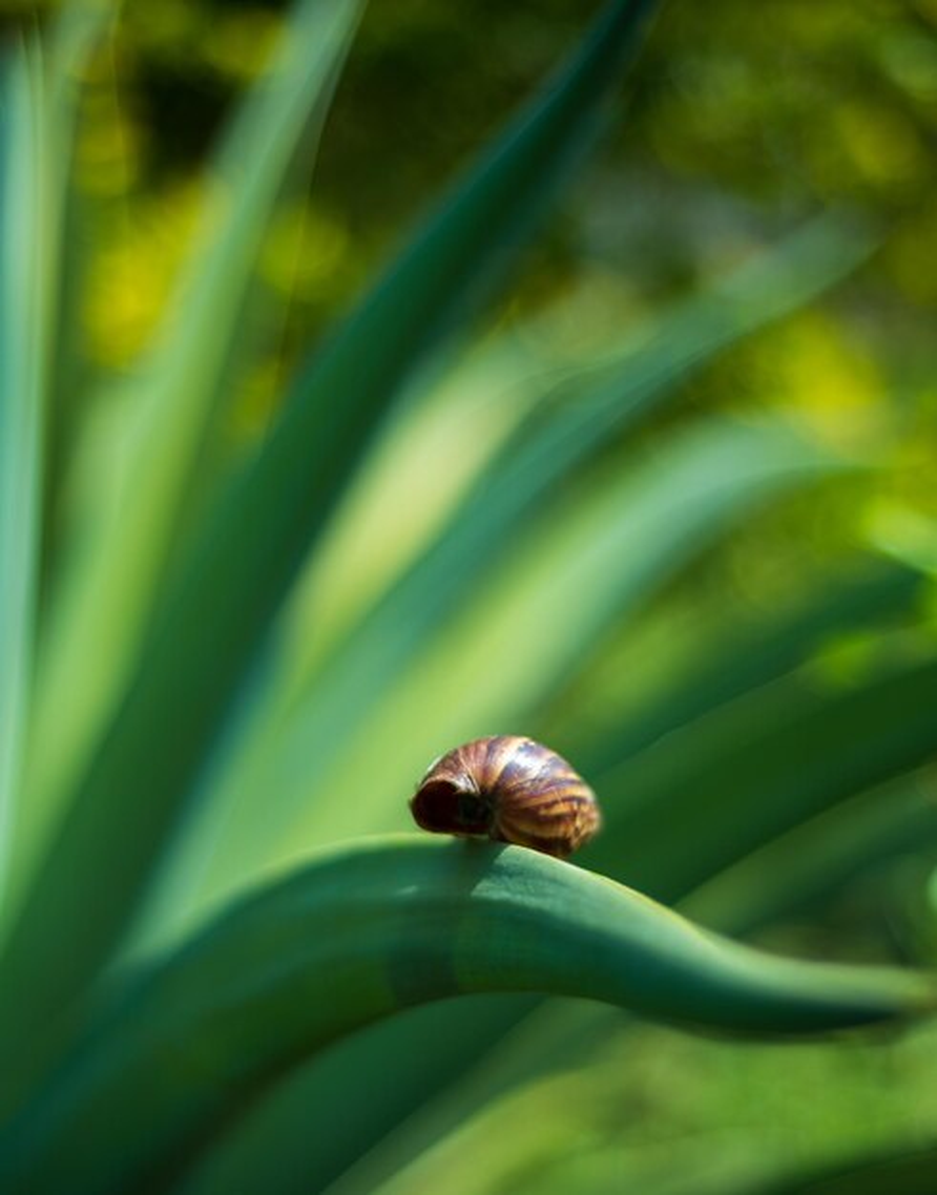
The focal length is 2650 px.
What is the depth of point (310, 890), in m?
0.557
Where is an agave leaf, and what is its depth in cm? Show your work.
Position in the image: (497, 531)
Opposite edges: (210, 835), (829, 222)
Span in the image = sqrt((829 - 210)^2 + (835 - 222)^2) = 871 px
Physical span: about 30.2 cm
Distance = focal length * physical span / span in the image = 2650 * 30.2 / 871 = 91.9 cm
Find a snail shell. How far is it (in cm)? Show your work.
Position in the image: (508, 796)
Opposite edges: (420, 781), (600, 814)
Span in the image = sqrt((600 - 420)^2 + (814 - 781)^2) = 183 px
Physical span: about 3.6 cm
Distance = focal length * physical span / span in the image = 2650 * 3.6 / 183 = 52.1 cm
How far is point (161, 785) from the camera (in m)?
0.722
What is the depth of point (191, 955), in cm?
59.9
